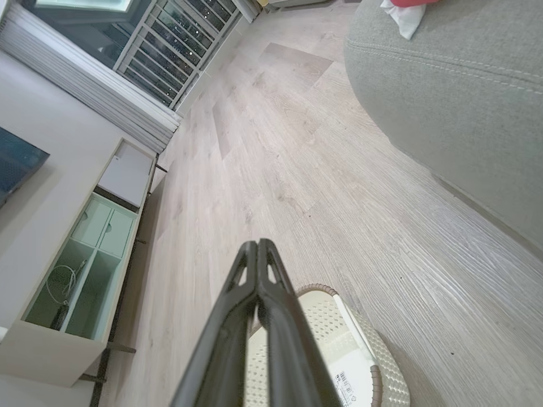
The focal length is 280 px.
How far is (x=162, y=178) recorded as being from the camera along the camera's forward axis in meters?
2.959

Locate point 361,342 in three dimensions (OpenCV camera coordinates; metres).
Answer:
(0.123, 0.191, 0.390)

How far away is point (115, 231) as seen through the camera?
1743mm

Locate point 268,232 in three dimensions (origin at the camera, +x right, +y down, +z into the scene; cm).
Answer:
(-0.9, 10.1, 96.6)

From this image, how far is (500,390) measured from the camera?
1.244ft

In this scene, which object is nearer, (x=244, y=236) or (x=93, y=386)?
(x=244, y=236)

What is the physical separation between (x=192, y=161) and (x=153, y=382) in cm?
165.0

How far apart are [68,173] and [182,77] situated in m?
2.433

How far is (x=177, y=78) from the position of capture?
13.455ft

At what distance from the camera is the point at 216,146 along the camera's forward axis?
1996mm

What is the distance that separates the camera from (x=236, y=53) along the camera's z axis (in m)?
3.200

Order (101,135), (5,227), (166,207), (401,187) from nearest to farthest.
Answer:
1. (401,187)
2. (5,227)
3. (166,207)
4. (101,135)

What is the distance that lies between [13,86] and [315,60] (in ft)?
10.702

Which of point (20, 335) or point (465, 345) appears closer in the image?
point (465, 345)

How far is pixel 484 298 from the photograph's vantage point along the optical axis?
44.6 cm

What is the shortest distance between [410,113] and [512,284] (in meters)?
0.314

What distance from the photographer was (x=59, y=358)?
1.129 metres

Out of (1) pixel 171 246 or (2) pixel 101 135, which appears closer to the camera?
(1) pixel 171 246

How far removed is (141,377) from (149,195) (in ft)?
7.216

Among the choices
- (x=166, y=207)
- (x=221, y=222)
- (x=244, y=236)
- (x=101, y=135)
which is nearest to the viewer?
(x=244, y=236)

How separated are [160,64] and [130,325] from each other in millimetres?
3729

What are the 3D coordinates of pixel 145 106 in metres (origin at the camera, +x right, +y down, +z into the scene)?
(-1.718, -1.324, 3.749)

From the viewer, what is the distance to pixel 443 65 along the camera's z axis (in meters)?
0.256
